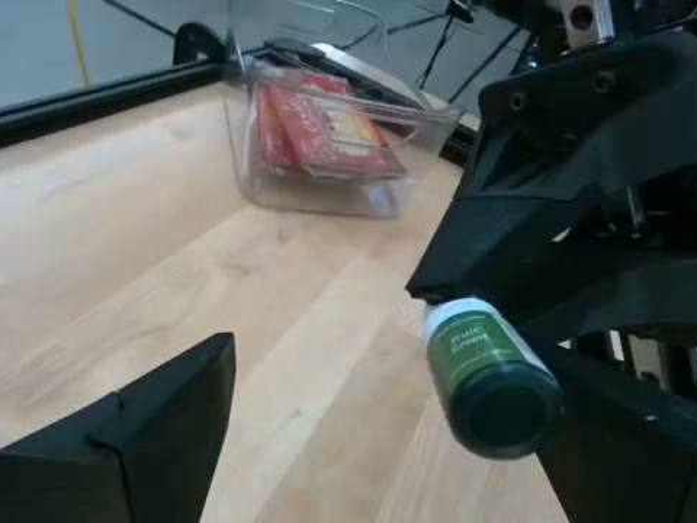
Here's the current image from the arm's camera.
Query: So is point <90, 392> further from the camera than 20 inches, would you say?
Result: no
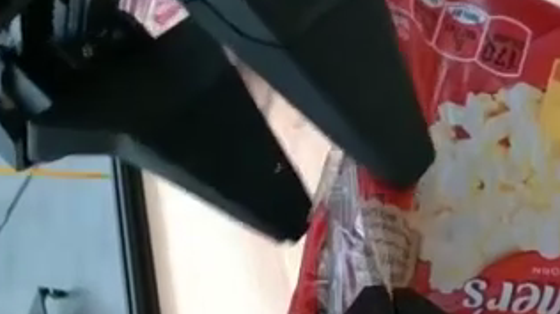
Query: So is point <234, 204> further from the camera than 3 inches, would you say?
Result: yes
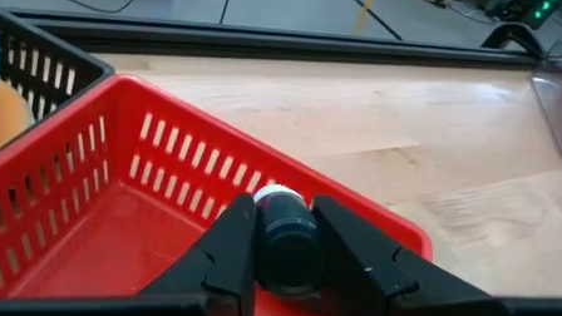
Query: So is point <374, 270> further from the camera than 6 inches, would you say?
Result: no
